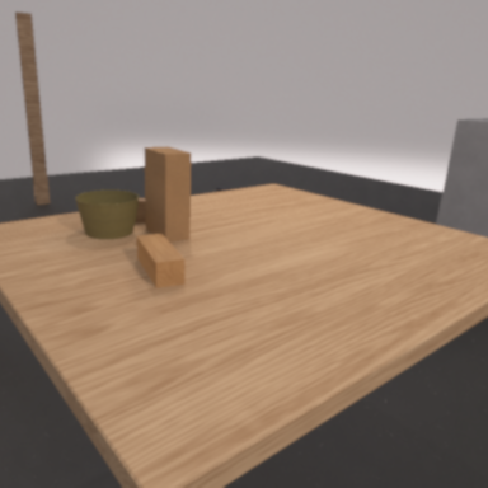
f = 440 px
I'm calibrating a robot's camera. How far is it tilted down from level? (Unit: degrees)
19°
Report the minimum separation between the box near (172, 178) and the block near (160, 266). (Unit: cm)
6.4 centimeters
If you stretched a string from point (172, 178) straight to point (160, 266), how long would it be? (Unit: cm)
22.0 centimeters
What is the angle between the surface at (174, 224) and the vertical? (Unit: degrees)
0°
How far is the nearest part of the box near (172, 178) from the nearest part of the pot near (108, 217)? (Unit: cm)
1.3 centimeters
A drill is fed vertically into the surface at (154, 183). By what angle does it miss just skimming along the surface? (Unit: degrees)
0°
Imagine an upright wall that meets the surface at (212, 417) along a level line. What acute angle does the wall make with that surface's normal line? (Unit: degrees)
0°
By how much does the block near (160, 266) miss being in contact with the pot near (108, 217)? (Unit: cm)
10.3 centimeters
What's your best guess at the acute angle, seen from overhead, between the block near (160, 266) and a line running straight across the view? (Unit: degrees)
64°
